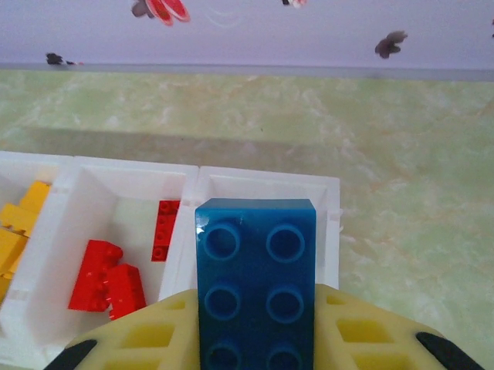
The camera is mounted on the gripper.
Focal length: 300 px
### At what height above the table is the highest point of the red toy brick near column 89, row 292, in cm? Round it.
The top of the red toy brick near column 89, row 292 is 4cm above the table.

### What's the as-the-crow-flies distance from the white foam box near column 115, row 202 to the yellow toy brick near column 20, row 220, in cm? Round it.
The estimated distance from the yellow toy brick near column 20, row 220 to the white foam box near column 115, row 202 is 9cm.

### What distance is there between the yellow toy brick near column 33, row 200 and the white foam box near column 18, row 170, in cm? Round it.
The vector from the yellow toy brick near column 33, row 200 to the white foam box near column 18, row 170 has a length of 3cm.

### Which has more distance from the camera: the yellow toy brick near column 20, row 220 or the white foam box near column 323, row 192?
Given the white foam box near column 323, row 192 and the yellow toy brick near column 20, row 220, the farther one from the lens is the yellow toy brick.

